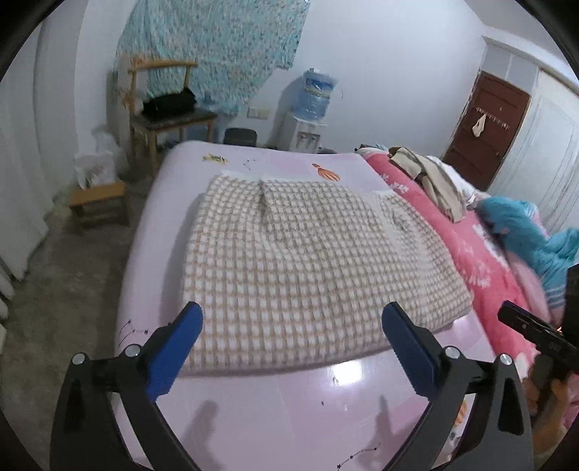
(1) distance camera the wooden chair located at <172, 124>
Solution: 32.3in
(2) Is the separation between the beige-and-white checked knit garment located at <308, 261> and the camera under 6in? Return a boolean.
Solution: false
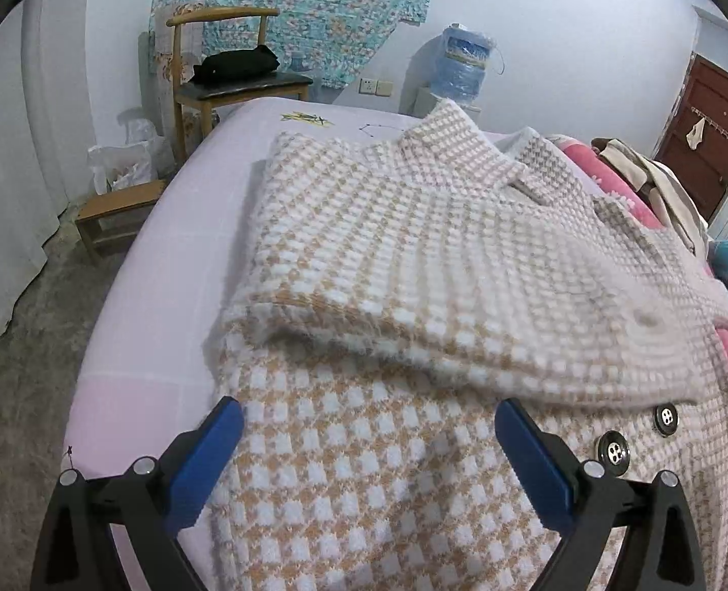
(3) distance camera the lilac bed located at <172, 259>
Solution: 6.5in
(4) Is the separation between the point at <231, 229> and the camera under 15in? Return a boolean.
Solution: true
